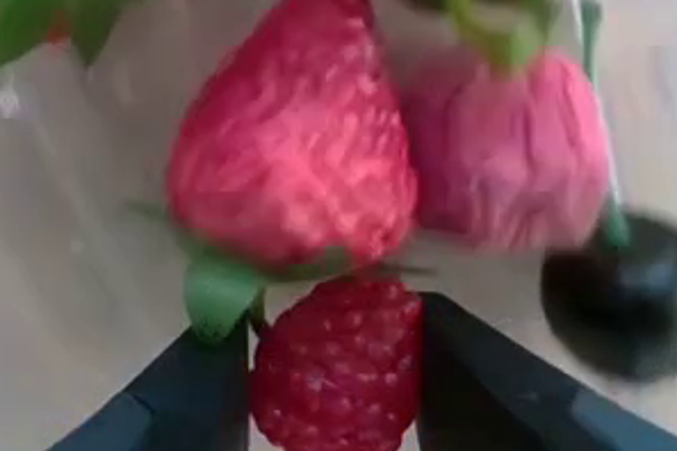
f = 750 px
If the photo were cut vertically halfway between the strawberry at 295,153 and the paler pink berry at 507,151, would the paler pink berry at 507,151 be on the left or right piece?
Right.
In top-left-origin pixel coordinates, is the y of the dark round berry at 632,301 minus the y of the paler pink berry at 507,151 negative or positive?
Positive.
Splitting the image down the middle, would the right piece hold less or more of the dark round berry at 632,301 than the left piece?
More.
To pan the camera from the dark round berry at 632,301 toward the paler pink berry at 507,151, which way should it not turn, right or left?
Right.
